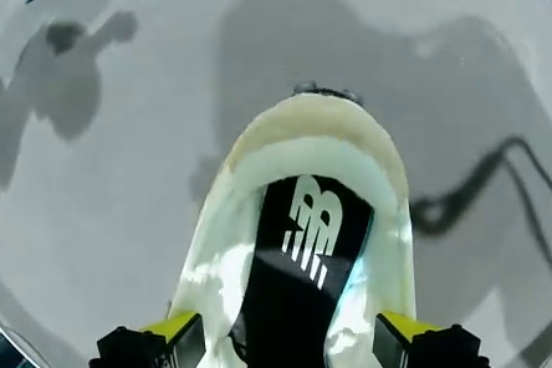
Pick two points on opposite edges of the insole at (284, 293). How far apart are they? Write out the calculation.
True size ≈ 5.0 cm
Opposite edges: (248, 285), (336, 306)
Apparent size = √((336 - 248)² + (306 - 285)²) = 90 px
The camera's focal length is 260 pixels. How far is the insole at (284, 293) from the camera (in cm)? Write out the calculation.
Depth = focal length × true size / apparent size = 260 × 5.0 / 90 = 14.4 cm
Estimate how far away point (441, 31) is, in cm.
14.5
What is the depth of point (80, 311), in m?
0.211
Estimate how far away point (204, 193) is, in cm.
18.0
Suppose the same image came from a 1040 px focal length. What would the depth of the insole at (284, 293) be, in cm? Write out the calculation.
Depth = focal length × true size / apparent size = 1040 × 5.0 / 90 = 57.8 cm
